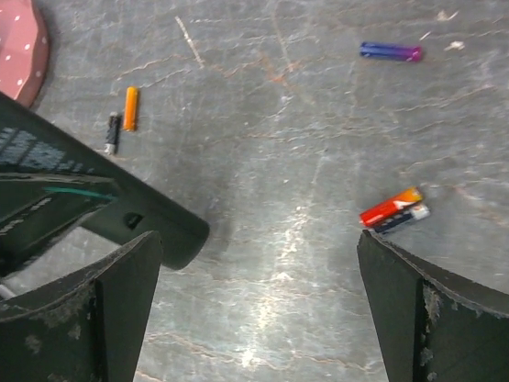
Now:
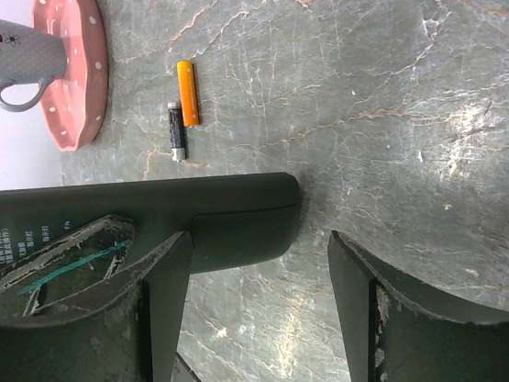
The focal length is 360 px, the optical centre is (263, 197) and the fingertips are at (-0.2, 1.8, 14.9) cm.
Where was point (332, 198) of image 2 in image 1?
[226, 179]
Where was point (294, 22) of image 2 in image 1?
[218, 83]
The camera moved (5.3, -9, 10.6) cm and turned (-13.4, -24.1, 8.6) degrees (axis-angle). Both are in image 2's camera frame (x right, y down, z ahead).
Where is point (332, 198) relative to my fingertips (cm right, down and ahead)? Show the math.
In image 1: (226, 179)
Lens distortion: small
Corrected for the turn = (226, 179) rotated by (13.4, 24.1, -8.6) degrees = (374, 82)
Disparity in y = 82 - 198 = -116 px
Pixels from centre = 82 - 197 = -115 px
Depth = (focal length * move down - pixels from centre * move ahead) / disparity = (360 * (-9) - (-115) * 10.6) / (-116) = (-3240 - (-1219)) / (-116) = -2021 / (-116) = 17.4 cm
Right of the camera = (x - centre x) * depth / focal length = (332 - 263) * 17.4 / 360 = 3.3 cm
Down from the camera = (y - centre y) * depth / focal length = (198 - 197) * 17.4 / 360 = 0.0 cm
Offset = (right, down, depth) - fingertips = (3.3, 0.0, 17.4) - (-0.2, 1.8, 14.9) = (3.5, -1.8, 2.5) cm
Is that point where the fingertips would close? no
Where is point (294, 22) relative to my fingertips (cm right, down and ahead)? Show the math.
In image 1: (218, 83)
Lens distortion: small
Corrected for the turn = (218, 83) rotated by (13.4, 24.1, -8.6) degrees = (350, -28)
Disparity in x = 350 - 294 = 56 px
Pixels from centre = 350 - 263 = 87 px
Depth = (focal length * move right - pixels from centre * move ahead) / disparity = (360 * 5.3 - 87 * 10.6) / 56 = (1908 - 922.2) / 56 = 985.8 / 56 = 17.6 cm
Right of the camera = (x - centre x) * depth / focal length = (294 - 263) * 17.6 / 360 = 1.5 cm
Down from the camera = (y - centre y) * depth / focal length = (22 - 197) * 17.6 / 360 = -8.6 cm
Offset = (right, down, depth) - fingertips = (1.5, -8.6, 17.6) - (-0.2, 1.8, 14.9) = (1.7, -10.4, 2.7) cm
Is that point where the fingertips would close? no
